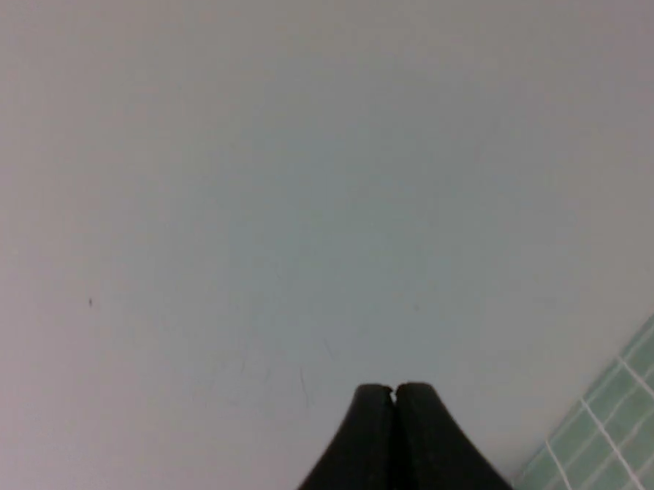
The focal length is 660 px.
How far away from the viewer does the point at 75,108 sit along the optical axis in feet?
1.40

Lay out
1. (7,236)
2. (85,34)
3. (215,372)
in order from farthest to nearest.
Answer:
(215,372) → (7,236) → (85,34)

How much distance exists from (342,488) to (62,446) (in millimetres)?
473

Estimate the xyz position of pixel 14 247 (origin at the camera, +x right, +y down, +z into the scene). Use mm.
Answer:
(-203, 2, 450)

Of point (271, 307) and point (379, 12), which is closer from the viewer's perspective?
point (379, 12)

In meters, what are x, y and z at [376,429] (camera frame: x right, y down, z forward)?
(0.007, 0.027, 0.096)

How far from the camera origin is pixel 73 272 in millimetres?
457

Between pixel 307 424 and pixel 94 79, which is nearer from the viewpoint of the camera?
pixel 94 79

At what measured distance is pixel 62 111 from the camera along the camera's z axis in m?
0.43

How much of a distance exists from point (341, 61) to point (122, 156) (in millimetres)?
153

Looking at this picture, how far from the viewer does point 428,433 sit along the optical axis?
0.310ft

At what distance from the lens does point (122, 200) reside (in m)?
0.45

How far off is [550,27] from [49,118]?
1.066 feet

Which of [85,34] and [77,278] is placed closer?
[85,34]

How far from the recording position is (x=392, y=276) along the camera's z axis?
47.4cm

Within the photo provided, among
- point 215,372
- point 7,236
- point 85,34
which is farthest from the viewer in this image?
point 215,372

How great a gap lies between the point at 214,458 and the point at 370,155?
25.7 cm

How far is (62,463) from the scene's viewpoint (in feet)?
1.64

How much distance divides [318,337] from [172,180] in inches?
5.90

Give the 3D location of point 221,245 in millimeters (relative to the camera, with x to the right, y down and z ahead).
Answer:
(-72, 0, 459)

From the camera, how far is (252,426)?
1.642 ft

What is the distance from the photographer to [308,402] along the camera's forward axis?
497 mm

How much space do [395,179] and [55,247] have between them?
0.23 meters
